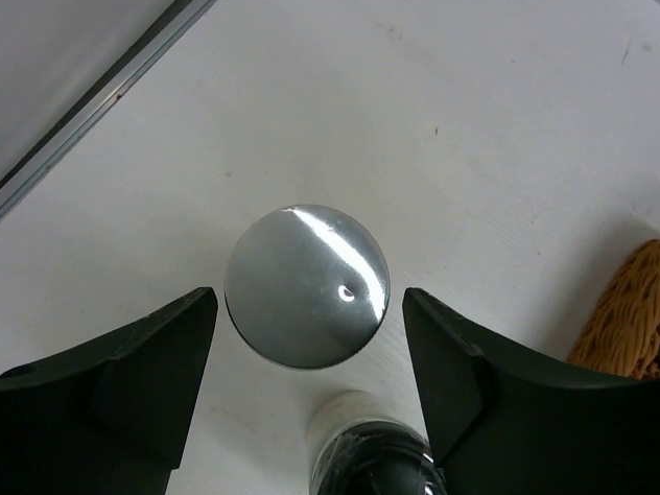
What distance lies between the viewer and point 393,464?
16.4 centimetres

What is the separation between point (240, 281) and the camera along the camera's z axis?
0.450 ft

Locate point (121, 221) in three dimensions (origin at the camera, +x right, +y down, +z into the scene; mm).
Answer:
(-149, -18, 286)

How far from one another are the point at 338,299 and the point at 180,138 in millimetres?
223

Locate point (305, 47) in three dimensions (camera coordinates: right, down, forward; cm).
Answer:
(-2.0, -15.9, 32.4)

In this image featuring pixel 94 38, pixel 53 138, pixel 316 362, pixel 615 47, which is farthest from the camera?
pixel 615 47

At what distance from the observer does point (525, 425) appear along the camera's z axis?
0.06m

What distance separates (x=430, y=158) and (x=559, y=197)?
0.342 ft

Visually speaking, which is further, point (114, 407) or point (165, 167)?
point (165, 167)

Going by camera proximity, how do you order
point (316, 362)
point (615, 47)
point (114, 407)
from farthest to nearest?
point (615, 47) > point (316, 362) > point (114, 407)

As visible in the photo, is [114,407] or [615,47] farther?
[615,47]

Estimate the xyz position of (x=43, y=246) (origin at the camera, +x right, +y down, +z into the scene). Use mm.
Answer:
(-201, 0, 279)

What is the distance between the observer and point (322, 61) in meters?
0.32

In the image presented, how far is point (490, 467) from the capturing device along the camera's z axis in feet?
0.25

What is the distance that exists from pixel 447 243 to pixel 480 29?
186 millimetres

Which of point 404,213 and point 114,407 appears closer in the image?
point 114,407

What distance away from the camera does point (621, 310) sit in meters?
0.27

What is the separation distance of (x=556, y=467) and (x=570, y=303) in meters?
0.28

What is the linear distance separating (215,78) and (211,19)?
0.175 ft

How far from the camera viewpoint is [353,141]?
31.1 cm

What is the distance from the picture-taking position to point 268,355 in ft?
0.45

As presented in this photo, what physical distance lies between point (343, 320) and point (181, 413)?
57 mm

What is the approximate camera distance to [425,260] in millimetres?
298
